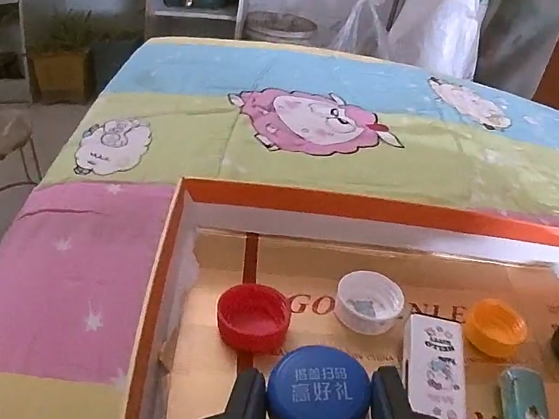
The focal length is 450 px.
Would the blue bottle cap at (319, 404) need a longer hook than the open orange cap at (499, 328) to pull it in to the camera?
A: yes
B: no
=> B
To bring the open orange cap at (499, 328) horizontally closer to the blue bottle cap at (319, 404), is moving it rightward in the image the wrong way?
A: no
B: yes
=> B
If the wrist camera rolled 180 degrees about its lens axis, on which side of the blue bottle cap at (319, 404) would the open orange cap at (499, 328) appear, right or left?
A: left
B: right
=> A
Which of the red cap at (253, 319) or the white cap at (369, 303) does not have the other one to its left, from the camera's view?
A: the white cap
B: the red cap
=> B
